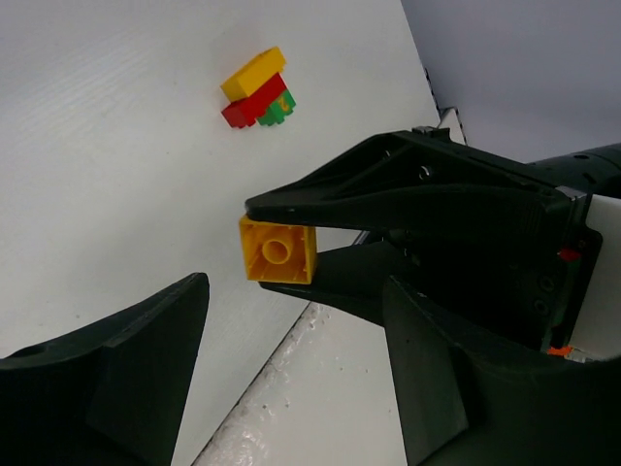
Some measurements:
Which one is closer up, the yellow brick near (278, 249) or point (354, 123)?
yellow brick near (278, 249)
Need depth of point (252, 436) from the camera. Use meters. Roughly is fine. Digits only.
0.43
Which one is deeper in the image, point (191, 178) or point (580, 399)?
point (191, 178)
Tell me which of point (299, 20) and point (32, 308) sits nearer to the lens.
point (32, 308)
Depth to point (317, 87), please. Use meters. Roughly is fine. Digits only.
0.45
